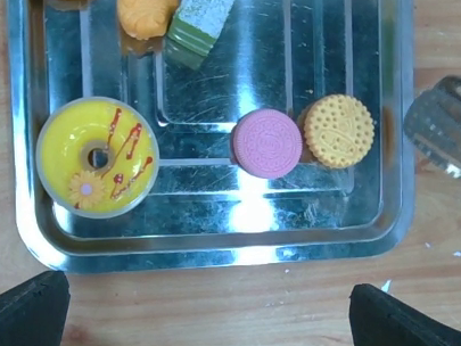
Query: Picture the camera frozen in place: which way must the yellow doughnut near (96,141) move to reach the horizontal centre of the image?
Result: right
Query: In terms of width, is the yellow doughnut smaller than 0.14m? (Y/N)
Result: Y
